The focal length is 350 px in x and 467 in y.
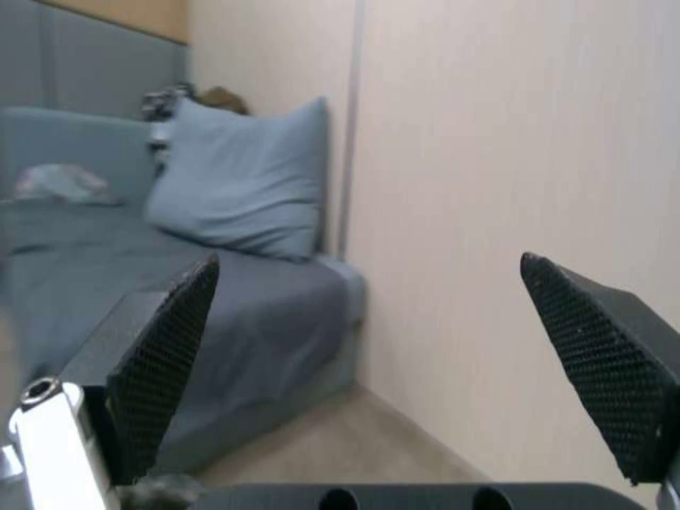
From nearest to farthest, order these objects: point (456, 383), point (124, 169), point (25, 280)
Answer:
1. point (25, 280)
2. point (456, 383)
3. point (124, 169)

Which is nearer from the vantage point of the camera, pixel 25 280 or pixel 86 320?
pixel 86 320

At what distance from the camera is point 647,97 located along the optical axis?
1.788 ft

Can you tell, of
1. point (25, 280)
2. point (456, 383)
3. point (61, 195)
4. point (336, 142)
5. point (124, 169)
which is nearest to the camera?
point (25, 280)

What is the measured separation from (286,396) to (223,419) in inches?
6.95

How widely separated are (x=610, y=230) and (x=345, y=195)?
661mm

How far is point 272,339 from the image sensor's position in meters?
0.772

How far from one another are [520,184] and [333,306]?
0.489 m

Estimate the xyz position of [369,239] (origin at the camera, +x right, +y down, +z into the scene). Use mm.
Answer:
(88, -37, 1013)

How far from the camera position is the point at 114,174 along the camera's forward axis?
1.551 metres

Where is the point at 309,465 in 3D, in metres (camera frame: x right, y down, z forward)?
(-0.068, 0.367, 0.806)

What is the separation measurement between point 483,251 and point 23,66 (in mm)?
1837

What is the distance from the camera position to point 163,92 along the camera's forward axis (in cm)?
169.9

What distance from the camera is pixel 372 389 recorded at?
3.510 ft

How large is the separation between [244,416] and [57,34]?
1.569 metres

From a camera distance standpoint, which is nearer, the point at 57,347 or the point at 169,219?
the point at 57,347

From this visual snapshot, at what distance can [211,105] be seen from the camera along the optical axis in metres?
1.353

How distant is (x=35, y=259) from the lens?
2.559 feet

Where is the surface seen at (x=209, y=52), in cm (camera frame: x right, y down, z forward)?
(-60.9, -71.6, 161.6)

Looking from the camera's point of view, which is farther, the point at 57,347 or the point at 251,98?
the point at 251,98

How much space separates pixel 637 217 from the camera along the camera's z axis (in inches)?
22.51

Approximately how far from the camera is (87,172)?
1.492 meters

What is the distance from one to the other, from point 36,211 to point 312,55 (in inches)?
38.31
